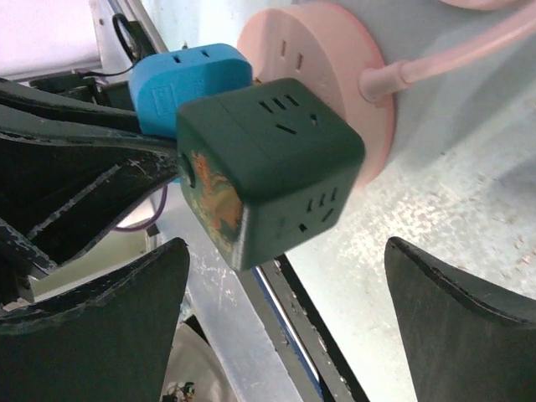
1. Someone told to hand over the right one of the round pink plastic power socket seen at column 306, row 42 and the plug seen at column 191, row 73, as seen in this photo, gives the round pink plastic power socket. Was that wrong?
No
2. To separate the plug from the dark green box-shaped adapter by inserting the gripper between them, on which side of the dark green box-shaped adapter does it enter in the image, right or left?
Left
